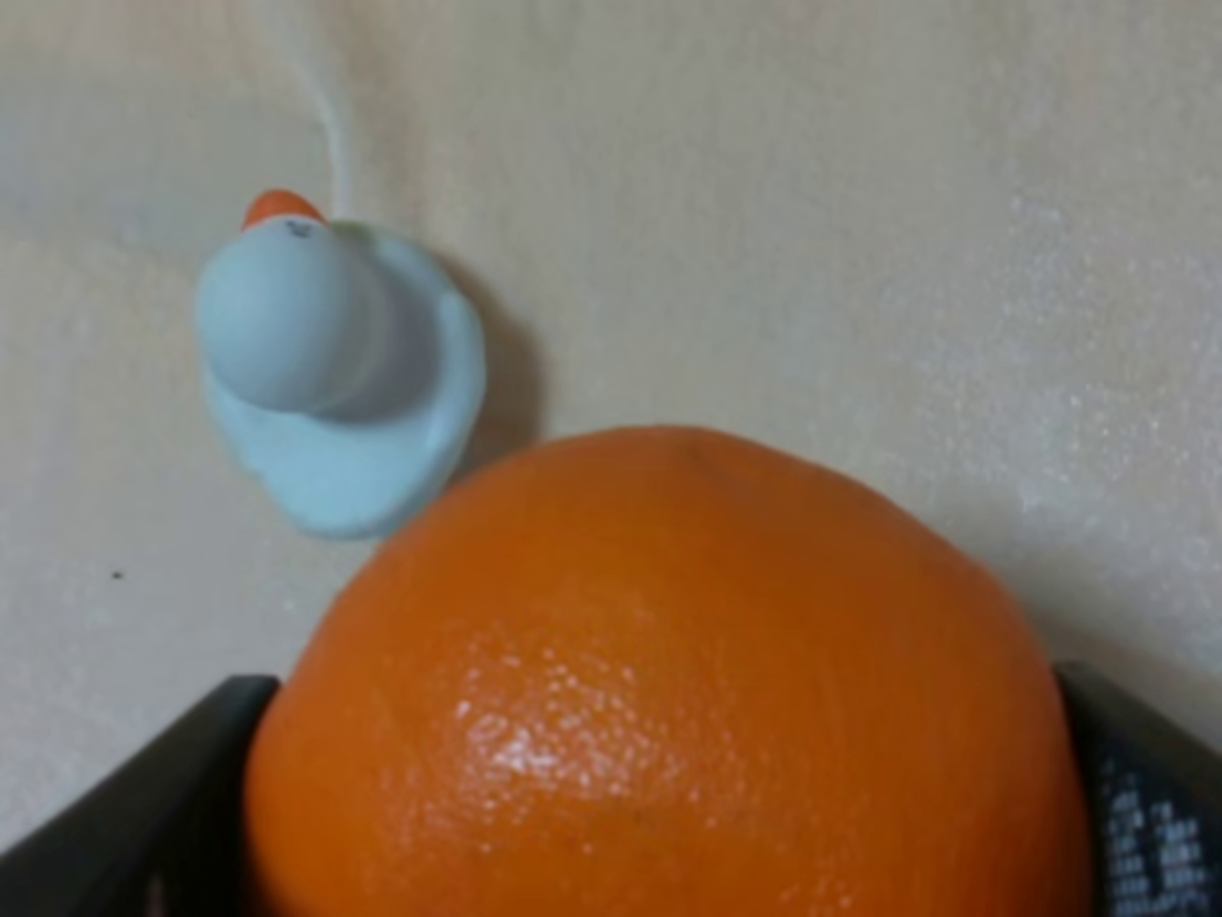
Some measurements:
**Question:** Does the duck measure wider than 70 mm across? Return a boolean.
**Answer:** False

**Question:** please estimate depth for the duck
**Answer:** Approximately 168 mm

**Question:** Estimate the real-world distance between the fruit seen at (x=663, y=673) and the duck seen at (x=340, y=342).
**Answer:** Approximately 103 mm

